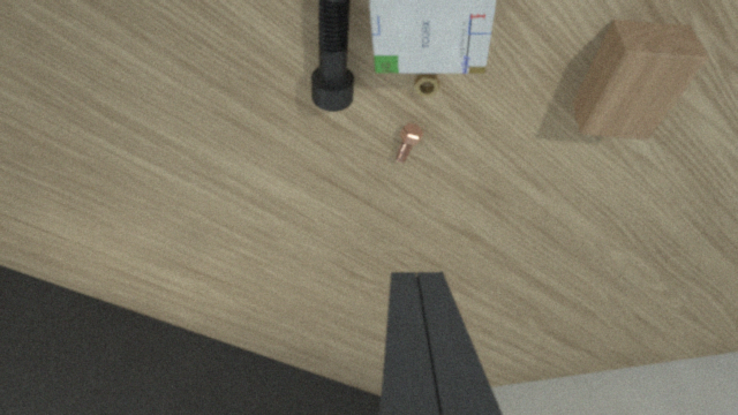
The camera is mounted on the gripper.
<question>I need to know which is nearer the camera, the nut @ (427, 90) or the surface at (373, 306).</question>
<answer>The nut @ (427, 90)</answer>
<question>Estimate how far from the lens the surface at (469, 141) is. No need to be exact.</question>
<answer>35 centimetres</answer>
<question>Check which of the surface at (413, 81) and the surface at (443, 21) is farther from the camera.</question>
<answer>The surface at (413, 81)</answer>
